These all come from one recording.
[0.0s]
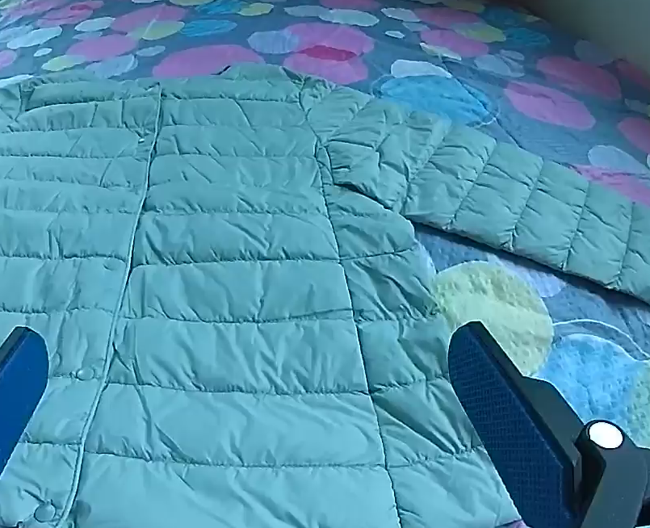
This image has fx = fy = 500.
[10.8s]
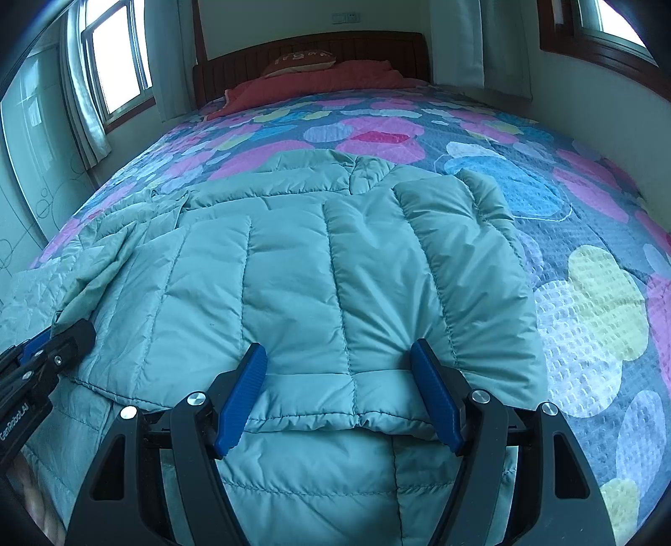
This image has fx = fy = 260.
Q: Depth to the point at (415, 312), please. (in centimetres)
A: About 11.4 cm
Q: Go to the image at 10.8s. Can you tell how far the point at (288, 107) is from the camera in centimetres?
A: About 68.1 cm
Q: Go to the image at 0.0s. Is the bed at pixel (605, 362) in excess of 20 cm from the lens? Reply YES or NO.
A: YES
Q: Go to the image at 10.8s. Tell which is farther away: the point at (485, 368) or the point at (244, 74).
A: The point at (244, 74)
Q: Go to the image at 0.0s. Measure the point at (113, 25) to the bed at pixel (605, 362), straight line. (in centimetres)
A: About 89.9 cm
